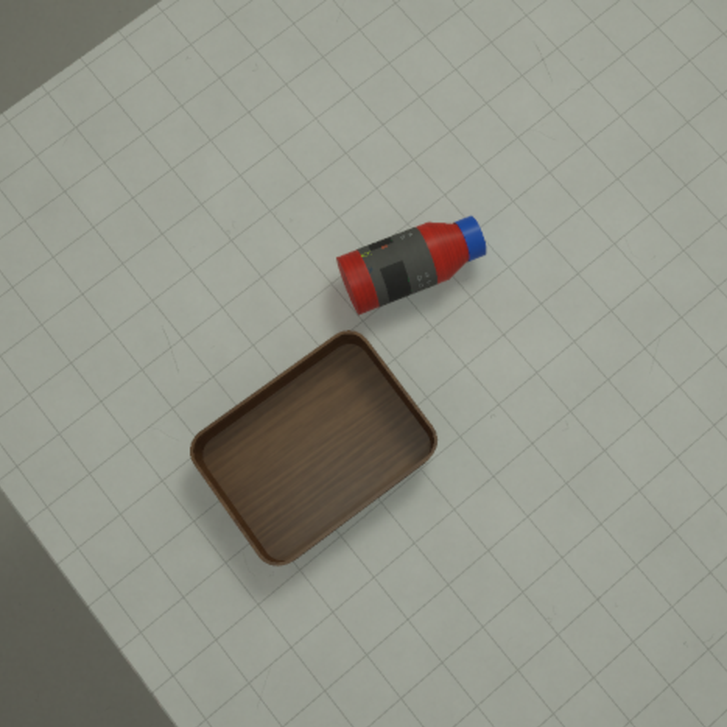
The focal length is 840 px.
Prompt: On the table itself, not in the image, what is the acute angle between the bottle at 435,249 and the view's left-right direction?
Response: 22°

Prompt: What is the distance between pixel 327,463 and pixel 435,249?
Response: 16.5 cm

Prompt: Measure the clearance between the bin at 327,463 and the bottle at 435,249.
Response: 1.6 cm

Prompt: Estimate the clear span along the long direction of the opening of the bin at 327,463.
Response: 13.8 cm

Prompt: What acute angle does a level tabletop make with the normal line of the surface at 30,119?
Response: 90°

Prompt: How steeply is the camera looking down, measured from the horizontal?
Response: 79°

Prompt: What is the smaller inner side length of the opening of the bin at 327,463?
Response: 10.0 cm

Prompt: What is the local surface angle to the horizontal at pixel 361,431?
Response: 0°

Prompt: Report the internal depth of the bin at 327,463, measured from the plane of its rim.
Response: 3.3 cm

